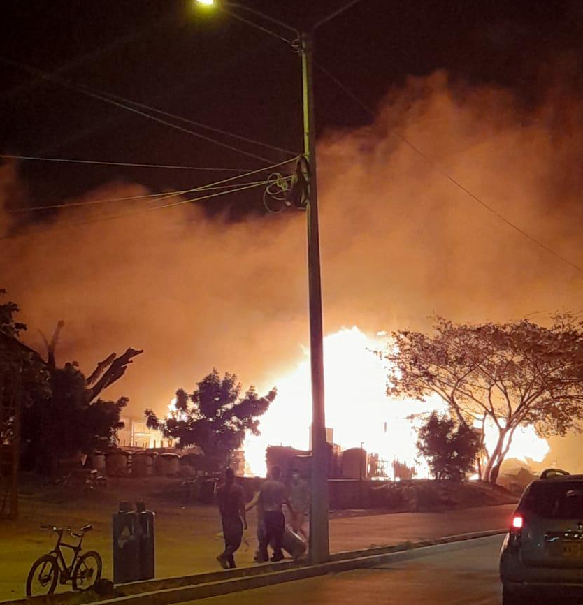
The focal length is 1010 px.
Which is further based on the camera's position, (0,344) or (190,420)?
(190,420)

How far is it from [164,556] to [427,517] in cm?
1430

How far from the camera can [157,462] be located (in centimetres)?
4739

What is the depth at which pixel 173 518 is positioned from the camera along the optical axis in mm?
26843

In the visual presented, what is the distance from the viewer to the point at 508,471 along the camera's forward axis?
6727cm

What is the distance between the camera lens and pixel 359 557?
709 inches

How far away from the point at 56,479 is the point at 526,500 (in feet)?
97.3

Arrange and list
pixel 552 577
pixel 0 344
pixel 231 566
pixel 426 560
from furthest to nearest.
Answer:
pixel 0 344 > pixel 426 560 > pixel 231 566 > pixel 552 577

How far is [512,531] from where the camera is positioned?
10.7 m

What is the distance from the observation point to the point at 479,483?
42512 mm

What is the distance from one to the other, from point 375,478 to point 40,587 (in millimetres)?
30379

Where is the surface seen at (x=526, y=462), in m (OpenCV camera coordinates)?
(16.36, 11.19, 70.50)

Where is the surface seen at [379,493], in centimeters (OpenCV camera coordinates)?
(319, 695, 3681)

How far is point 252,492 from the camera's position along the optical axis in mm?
35422

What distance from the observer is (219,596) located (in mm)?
13701

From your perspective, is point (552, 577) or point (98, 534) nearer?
point (552, 577)

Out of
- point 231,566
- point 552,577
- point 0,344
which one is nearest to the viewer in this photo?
point 552,577

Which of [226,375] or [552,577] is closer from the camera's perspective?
[552,577]

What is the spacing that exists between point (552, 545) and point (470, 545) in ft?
40.2

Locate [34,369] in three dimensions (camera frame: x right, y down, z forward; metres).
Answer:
(-9.14, 2.40, 36.15)

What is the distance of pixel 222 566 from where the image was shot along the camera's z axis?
51.3 feet

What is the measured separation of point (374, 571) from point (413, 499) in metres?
19.2

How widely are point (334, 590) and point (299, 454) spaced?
22.9 meters
